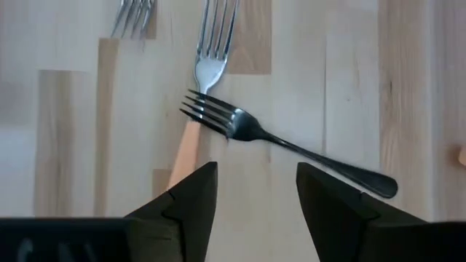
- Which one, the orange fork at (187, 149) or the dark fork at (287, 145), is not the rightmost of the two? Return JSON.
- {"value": "the orange fork"}
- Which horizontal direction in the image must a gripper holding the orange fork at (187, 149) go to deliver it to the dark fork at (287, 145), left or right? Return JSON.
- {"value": "right"}
